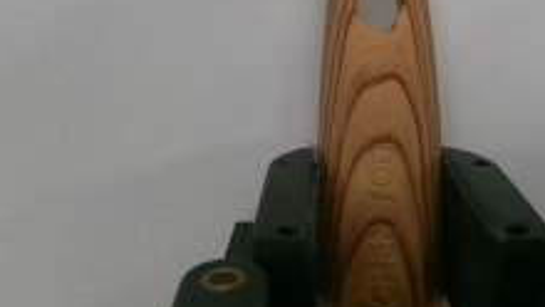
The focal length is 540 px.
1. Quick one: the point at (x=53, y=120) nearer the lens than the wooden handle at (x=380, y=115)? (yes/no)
No
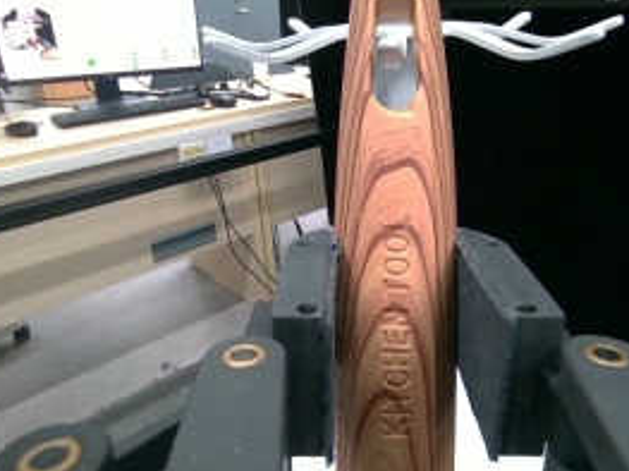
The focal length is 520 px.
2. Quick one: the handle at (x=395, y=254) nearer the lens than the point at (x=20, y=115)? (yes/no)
Yes
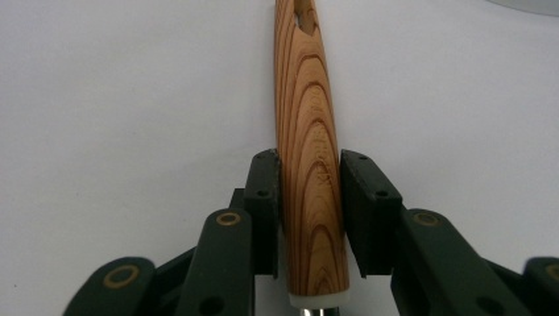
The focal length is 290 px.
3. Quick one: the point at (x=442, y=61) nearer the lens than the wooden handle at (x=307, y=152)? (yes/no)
No
